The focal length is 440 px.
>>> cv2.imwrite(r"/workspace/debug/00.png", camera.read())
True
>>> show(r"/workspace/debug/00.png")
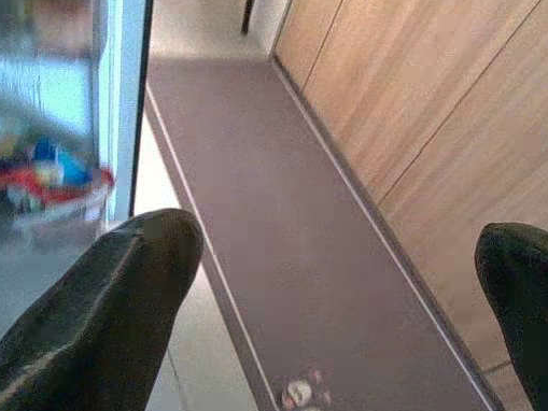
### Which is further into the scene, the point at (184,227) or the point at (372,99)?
The point at (372,99), it's more distant.

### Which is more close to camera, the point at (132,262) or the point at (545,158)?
The point at (132,262) is nearer.

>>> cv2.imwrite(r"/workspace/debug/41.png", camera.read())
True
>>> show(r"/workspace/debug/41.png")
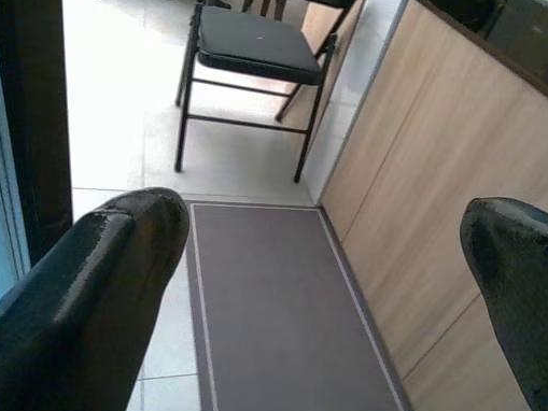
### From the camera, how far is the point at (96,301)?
About 63 mm from the camera.

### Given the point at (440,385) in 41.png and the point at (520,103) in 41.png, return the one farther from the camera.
It's the point at (440,385) in 41.png.

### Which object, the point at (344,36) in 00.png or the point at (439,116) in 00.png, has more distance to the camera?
The point at (344,36) in 00.png is further.

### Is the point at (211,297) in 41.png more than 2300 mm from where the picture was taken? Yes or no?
No

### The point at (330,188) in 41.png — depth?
That's 1417 mm.

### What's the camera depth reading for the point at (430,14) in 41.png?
Maybe 997 mm.

